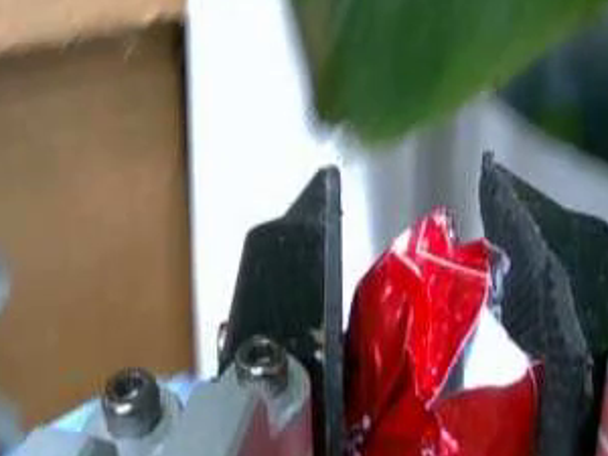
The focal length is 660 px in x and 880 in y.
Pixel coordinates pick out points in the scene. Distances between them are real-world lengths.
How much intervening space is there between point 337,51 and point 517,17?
59 mm

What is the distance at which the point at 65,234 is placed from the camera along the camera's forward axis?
77.6cm

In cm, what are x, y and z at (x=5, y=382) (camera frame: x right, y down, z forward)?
(-34.0, 13.1, 77.2)

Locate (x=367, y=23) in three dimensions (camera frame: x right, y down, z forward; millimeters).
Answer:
(19, -46, 197)

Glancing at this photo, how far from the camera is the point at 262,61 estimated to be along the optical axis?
2.079 ft

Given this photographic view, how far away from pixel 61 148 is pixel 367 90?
0.620m

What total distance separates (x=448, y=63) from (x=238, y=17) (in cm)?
47.5

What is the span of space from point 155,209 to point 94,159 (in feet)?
0.309

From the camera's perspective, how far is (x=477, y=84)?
175 millimetres

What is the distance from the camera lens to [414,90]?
0.611 feet

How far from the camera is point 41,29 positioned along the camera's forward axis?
2.104 ft

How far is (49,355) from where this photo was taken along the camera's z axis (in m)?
0.800

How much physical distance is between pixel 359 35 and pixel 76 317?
68.5cm

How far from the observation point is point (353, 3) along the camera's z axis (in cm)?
20.0

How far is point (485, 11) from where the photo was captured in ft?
0.565

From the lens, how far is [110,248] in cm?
81.2

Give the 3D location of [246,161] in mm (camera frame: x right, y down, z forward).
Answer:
(-57, -50, 666)
